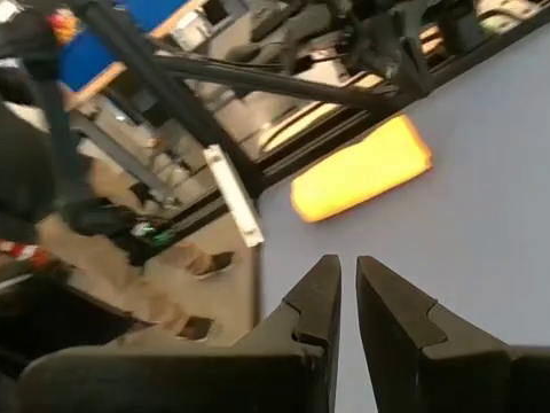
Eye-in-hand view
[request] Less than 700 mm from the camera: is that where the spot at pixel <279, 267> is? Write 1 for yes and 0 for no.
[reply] 1
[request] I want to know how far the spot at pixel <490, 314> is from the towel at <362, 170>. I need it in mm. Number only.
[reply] 212
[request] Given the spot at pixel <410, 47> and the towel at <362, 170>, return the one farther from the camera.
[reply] towel at <362, 170>
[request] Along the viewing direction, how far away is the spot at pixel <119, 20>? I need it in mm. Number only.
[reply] 450
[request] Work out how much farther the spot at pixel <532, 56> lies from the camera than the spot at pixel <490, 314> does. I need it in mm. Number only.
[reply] 166
